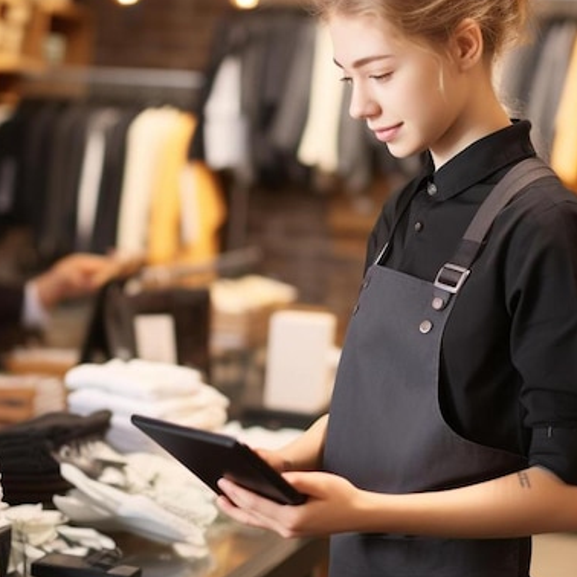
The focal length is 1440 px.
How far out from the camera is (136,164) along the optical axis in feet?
24.0

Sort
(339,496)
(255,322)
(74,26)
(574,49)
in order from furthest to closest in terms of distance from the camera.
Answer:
(74,26) → (574,49) → (255,322) → (339,496)

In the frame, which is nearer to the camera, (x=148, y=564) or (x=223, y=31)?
(x=148, y=564)

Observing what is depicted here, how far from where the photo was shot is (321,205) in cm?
776

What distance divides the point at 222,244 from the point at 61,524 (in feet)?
17.9

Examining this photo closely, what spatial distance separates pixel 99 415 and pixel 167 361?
931mm

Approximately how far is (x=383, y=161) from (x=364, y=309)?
533 centimetres

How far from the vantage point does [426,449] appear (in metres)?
1.75

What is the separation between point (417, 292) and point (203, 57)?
6.88 meters

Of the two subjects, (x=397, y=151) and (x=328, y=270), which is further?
(x=328, y=270)

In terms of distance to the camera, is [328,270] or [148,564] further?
[328,270]

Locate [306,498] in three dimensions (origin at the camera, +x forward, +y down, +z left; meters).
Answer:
(1.63, 0.24, -0.02)

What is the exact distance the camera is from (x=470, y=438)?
5.72 ft

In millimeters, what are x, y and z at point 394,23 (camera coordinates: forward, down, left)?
(1737, -317, -127)

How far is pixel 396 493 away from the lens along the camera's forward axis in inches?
70.3

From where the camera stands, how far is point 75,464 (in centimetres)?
249

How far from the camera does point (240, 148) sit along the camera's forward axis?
729cm

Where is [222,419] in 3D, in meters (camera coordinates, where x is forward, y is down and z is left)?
(3.06, 0.28, 0.14)

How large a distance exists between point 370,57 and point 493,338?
1.21ft

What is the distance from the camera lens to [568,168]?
6761 millimetres

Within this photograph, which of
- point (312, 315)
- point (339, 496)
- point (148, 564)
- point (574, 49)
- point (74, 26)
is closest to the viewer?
point (339, 496)

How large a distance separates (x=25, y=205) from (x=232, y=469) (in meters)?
5.94

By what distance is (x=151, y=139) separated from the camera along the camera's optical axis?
24.1ft
